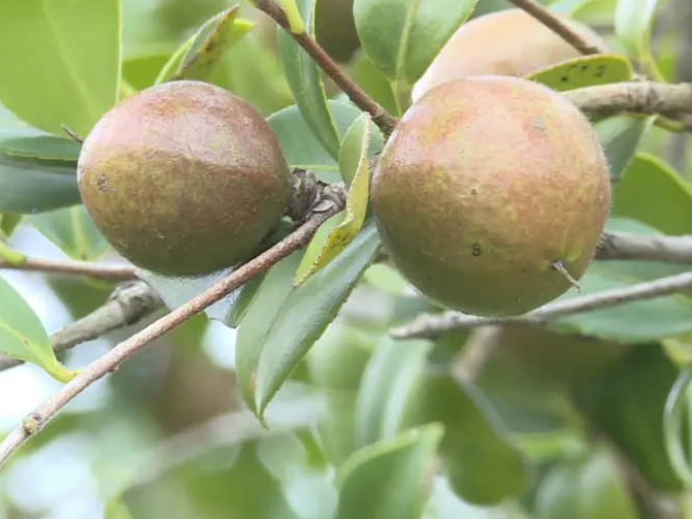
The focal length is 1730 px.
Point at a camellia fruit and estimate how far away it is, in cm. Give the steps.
Pixel: (492, 194)
Edge pixels: (470, 312), (515, 77)
Span in pixels = sqrt((515 - 470)**2 + (312 - 77)**2) = 239 px
Physical span ~ 3.5 cm
Distance from the camera = focal length * physical span / span in pixels = 1730 * 3.5 / 239 = 25.3 cm
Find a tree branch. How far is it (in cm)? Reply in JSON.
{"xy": [152, 335], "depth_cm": 25.0}
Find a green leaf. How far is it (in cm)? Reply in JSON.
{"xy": [51, 25], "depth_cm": 30.6}
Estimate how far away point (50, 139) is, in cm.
31.3
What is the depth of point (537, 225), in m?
0.251
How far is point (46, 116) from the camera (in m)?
0.309
